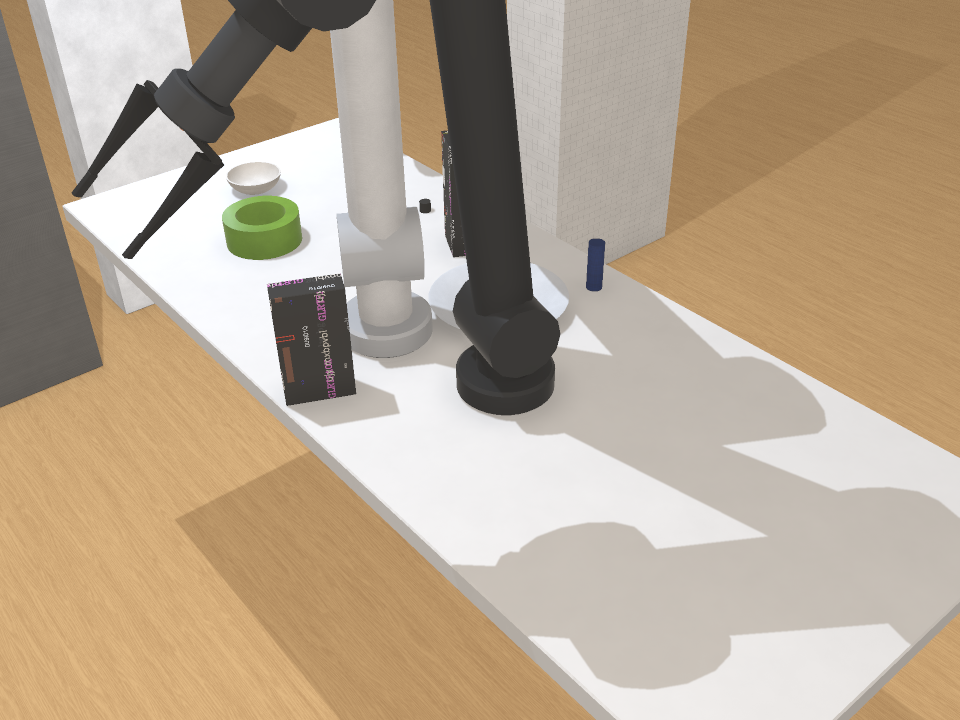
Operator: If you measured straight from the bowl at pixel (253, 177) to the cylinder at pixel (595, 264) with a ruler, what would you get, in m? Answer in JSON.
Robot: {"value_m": 0.66}
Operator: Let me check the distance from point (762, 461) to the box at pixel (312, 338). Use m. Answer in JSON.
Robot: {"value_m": 0.54}
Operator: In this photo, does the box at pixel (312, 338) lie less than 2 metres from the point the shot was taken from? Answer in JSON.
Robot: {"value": true}
